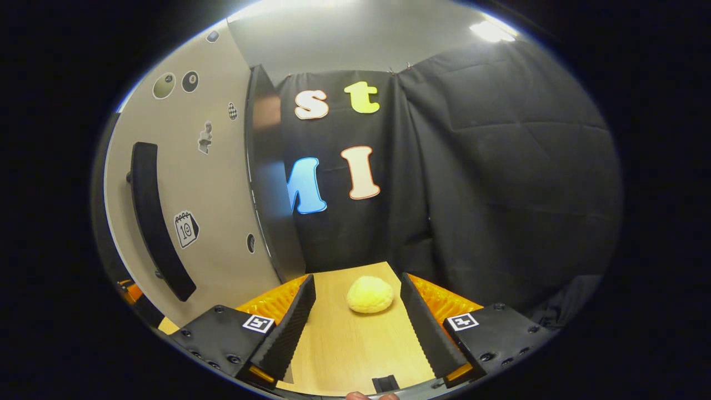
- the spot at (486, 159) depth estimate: 538 millimeters
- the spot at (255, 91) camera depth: 296 millimeters
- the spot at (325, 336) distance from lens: 428 millimeters
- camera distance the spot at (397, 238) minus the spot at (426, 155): 140 millimeters
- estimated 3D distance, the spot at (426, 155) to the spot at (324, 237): 678 millimeters
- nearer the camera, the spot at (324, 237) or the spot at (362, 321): The spot at (362, 321)
